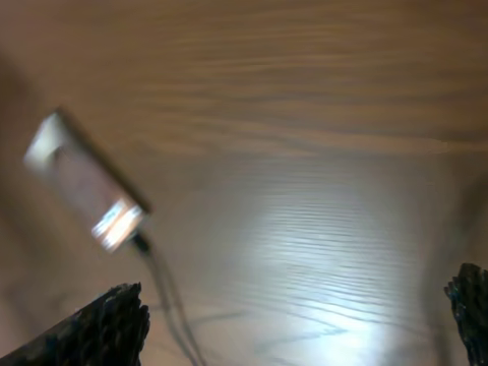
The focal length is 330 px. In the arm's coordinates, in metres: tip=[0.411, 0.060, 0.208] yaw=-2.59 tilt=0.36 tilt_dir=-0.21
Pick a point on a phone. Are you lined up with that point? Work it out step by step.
Phone: at (64, 159)
Going straight down, the gripper lands at: (348, 178)
Offset right in the picture ≈ -0.319 m
Offset up in the picture ≈ 0.007 m
Picture right, in the arm's axes = (cos(yaw), sin(yaw)) = (cos(-2.59), sin(-2.59)) = (-0.852, -0.524)
Picture up, in the arm's axes = (-sin(yaw), cos(yaw)) = (0.524, -0.852)
Move = offset right × picture right + offset up × picture up = -0.319 × (-0.852, -0.524) + 0.007 × (0.524, -0.852) = (0.275, 0.161) m
Goal = tip + move = (0.411, 0.060) + (0.275, 0.161) = (0.686, 0.221) m
Distance to move = √(0.275² + 0.161²) = 0.319 m
Lined up (within 0.02 m)? 0.319 ≥ 0.02, so no
